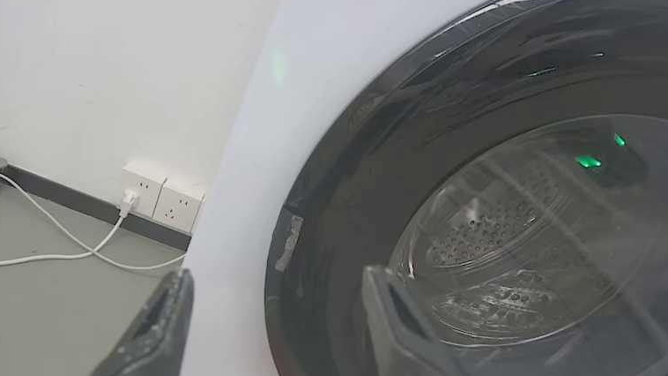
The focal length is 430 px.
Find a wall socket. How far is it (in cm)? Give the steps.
Location: (179, 201)
Edge pixels: (170, 226), (186, 184)
Span in the image = sqrt((186 - 170)^2 + (226 - 184)^2) = 45 px
Physical span: about 11.3 cm
Depth = focal length * physical span / span in the image = 430 * 11.3 / 45 = 108.0 cm
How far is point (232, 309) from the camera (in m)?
0.396
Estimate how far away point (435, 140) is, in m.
0.293
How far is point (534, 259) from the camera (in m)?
0.403
